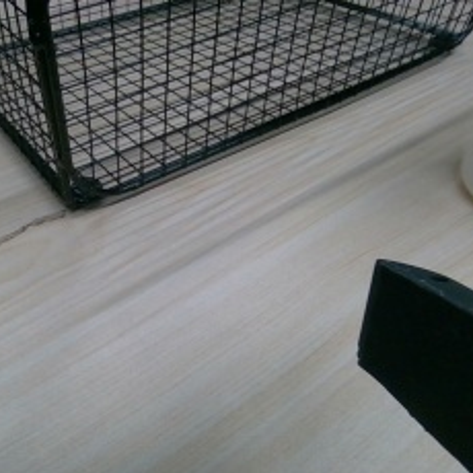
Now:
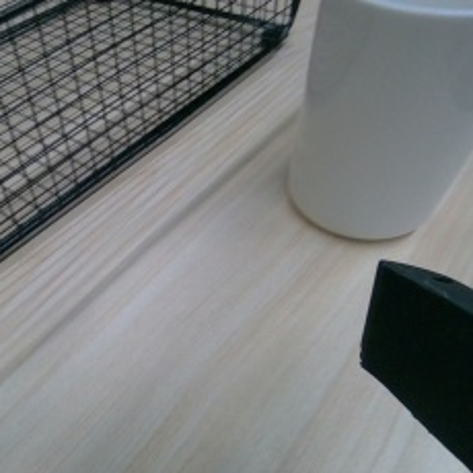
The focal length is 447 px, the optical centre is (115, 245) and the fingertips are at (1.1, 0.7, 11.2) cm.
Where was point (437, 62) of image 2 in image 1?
out of view
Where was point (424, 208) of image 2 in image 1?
out of view
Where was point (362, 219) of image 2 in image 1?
out of view
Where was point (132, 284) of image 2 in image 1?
[290, 226]
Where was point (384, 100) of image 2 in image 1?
out of view
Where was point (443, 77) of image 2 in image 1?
out of view
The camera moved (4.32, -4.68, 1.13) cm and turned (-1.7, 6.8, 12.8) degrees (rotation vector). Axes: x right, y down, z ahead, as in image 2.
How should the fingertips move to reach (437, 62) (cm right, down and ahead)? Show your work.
In image 1: out of view, so can't triangulate
Depth ~ 13.3 cm
Right of the camera = (x - centre x) * depth / focal length = (437 - 115) * 13.3 / 447 = 9.6 cm
Down from the camera = (y - centre y) * depth / focal length = (62 - 245) * 13.3 / 447 = -5.4 cm
Offset = (right, down, depth) - fingertips = (9.6, -5.4, 13.3) - (1.1, 0.7, 11.2) = (8.5, -6.1, 2.1) cm
If I closed now, would that point be between the fingertips? no
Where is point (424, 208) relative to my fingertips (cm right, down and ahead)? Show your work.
In image 1: out of view, so can't triangulate
Depth ~ 18.4 cm
Right of the camera ~ 12.9 cm
Down from the camera ~ -1.6 cm
Offset = (right, down, depth) - fingertips = (12.9, -1.6, 18.4) - (1.1, 0.7, 11.2) = (11.8, -2.3, 7.2) cm
If I closed now, would that point be between the fingertips? no
